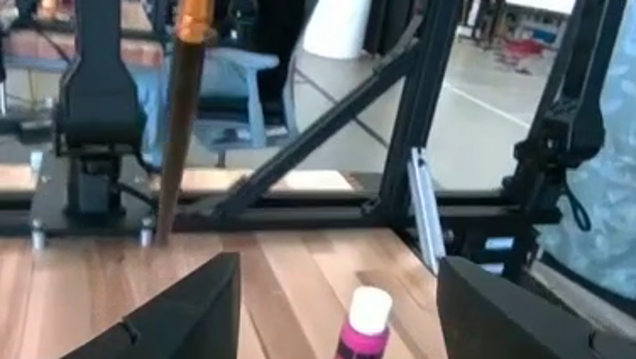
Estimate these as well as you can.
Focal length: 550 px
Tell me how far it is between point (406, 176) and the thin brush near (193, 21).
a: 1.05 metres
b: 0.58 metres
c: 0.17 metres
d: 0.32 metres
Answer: b
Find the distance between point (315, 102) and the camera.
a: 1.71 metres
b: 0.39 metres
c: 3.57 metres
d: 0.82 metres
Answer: c
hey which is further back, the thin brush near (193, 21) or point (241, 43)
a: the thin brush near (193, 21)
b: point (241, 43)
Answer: b
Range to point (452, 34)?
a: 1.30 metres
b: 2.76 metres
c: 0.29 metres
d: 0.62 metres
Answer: d
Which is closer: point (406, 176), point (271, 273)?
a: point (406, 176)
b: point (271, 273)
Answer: b
